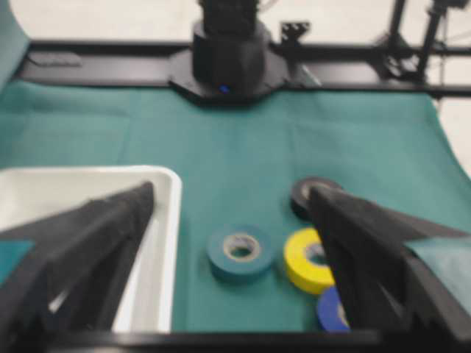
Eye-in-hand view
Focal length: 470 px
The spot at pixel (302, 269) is 2.1 centimeters above the work surface.
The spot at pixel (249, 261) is 2.1 centimeters above the work surface.
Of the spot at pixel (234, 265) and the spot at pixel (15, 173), the spot at pixel (234, 265) is lower.
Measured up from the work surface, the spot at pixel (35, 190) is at 2.0 centimeters.
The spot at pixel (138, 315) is 0.0 centimeters above the work surface.
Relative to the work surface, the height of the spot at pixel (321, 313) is 2.1 centimeters.
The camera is 39.3 centimeters above the work surface.
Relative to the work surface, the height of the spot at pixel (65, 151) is 0.0 centimeters.
